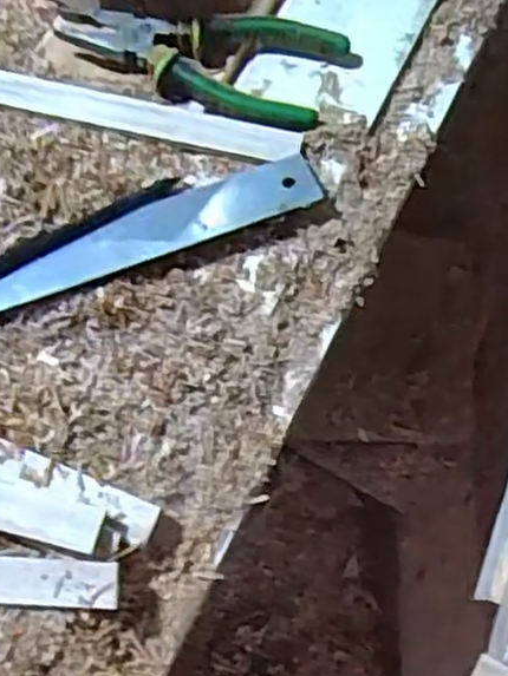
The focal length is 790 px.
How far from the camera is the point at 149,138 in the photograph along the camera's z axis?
1.641 feet

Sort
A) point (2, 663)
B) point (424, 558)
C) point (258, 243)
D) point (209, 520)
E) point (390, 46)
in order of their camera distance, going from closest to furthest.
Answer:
point (2, 663), point (209, 520), point (258, 243), point (390, 46), point (424, 558)

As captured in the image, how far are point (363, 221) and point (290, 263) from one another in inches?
2.16

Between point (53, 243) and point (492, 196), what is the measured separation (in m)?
0.64

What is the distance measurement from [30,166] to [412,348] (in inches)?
19.16

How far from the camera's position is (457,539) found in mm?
889

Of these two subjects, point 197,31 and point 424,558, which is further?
point 424,558

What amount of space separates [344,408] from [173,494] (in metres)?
0.41

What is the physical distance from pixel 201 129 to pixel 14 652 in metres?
0.32

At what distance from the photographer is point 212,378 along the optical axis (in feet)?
1.49

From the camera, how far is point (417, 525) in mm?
884

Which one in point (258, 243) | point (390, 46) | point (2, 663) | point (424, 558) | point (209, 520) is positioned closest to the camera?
point (2, 663)

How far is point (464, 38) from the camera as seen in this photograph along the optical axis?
547 millimetres

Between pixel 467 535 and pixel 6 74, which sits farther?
pixel 467 535

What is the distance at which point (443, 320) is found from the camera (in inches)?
34.20

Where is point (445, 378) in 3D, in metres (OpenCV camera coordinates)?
(0.207, 0.043, 0.847)

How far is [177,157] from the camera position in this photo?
503 mm

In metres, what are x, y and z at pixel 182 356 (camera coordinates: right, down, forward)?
(-0.041, 0.011, 0.455)

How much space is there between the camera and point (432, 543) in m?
0.88

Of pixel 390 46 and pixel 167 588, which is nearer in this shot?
pixel 167 588

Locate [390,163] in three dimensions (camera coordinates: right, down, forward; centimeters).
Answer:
(8.8, -11.2, 51.3)

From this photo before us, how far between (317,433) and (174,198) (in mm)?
400

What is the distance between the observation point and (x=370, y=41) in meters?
0.54
